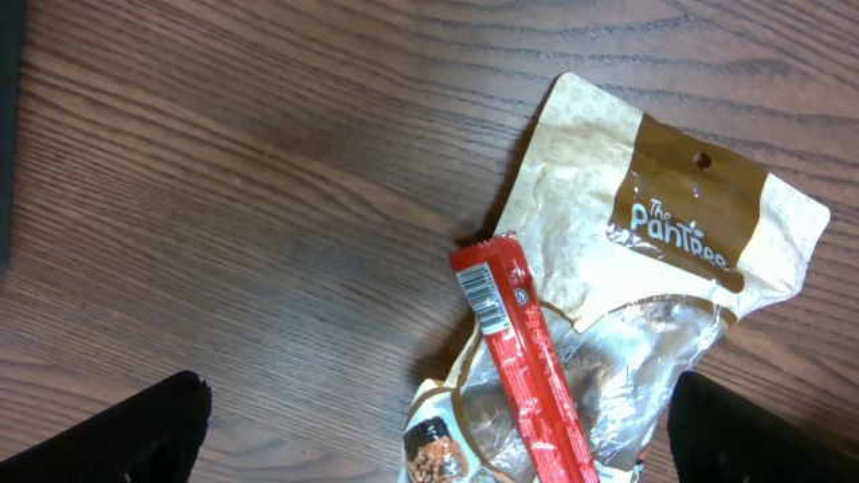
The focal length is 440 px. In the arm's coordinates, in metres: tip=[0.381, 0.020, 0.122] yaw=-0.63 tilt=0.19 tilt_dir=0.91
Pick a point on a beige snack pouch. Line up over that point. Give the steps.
Beige snack pouch: at (669, 235)
Where the gripper would land: (427, 243)
Offset right in the image ≈ 0.107 m
Offset up in the image ≈ 0.011 m
Image right, in the arm's axes = (cos(yaw), sin(yaw)) = (cos(-0.63), sin(-0.63)) = (0.808, -0.589)
Image up, in the arm's axes = (-sin(yaw), cos(yaw)) = (0.589, 0.808)
Move = offset right × image right + offset up × image up = 0.107 × (0.808, -0.589) + 0.011 × (0.589, 0.808) = (0.093, -0.054) m
New position = tip + move = (0.381, 0.020) + (0.093, -0.054) = (0.474, -0.034) m
Distance to move = √(0.093² + (-0.054)²) = 0.108 m
Lined up to begin with (within 0.02 m)? 0.108 ≥ 0.02, so no
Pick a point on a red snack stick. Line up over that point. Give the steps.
Red snack stick: at (490, 266)
Where the gripper would land: (427, 243)
Offset right in the image ≈ 0.029 m
Offset up in the image ≈ -0.005 m
Image right, in the arm's axes = (cos(yaw), sin(yaw)) = (cos(-0.63), sin(-0.63)) = (0.808, -0.589)
Image up, in the arm's axes = (-sin(yaw), cos(yaw)) = (0.589, 0.808)
Move = offset right × image right + offset up × image up = 0.029 × (0.808, -0.589) + (-0.005) × (0.589, 0.808) = (0.020, -0.021) m
New position = tip + move = (0.381, 0.020) + (0.020, -0.021) = (0.401, -0.001) m
Distance to move = √(0.020² + (-0.021)²) = 0.029 m
Lined up to begin with (within 0.02 m)? 0.029 ≥ 0.02, so no
